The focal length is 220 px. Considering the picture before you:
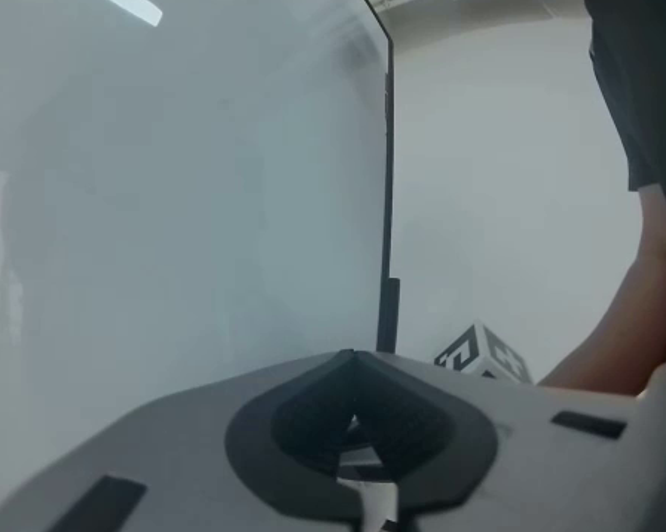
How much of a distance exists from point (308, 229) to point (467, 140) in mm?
984

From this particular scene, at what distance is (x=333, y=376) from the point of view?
0.303ft

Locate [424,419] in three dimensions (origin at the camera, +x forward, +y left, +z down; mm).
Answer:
(62, -28, 51)

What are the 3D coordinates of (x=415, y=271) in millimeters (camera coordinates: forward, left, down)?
(852, -325, 24)

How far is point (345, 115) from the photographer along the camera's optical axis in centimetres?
24.8

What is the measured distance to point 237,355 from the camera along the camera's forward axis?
0.500ft

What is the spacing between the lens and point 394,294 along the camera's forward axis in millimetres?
328

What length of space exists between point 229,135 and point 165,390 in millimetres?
169

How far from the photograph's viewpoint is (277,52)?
6.15 inches

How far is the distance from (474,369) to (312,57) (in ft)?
1.08

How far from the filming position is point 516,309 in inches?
24.81

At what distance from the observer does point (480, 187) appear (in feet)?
2.44

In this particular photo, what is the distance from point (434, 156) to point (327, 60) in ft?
2.72

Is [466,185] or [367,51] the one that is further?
[466,185]

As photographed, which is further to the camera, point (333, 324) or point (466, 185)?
point (466, 185)

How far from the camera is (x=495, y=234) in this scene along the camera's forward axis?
69.9 cm

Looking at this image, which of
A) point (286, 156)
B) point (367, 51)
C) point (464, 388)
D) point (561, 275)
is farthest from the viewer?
point (561, 275)

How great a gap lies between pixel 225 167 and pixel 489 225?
2.887ft

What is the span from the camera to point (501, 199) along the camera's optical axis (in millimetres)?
695

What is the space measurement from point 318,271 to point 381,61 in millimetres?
441

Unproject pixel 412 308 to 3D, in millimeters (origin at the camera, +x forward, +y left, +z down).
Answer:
(838, -306, 170)

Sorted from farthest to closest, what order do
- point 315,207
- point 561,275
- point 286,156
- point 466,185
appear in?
point 466,185 > point 561,275 > point 315,207 > point 286,156
